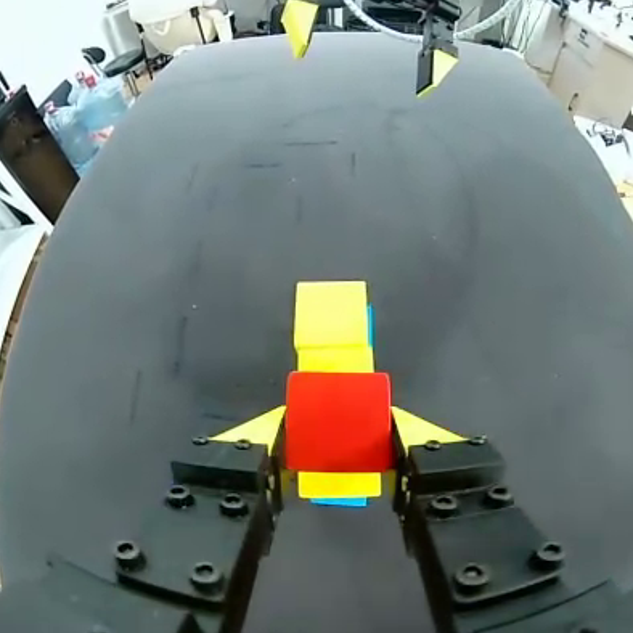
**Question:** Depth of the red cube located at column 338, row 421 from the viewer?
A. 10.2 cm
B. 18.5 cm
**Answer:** A

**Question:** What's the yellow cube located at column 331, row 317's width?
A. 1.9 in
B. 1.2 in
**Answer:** B

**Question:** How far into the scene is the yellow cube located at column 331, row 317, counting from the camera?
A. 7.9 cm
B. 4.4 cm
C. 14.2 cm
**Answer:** C

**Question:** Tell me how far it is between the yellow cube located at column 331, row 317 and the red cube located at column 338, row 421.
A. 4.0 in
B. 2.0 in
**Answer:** B

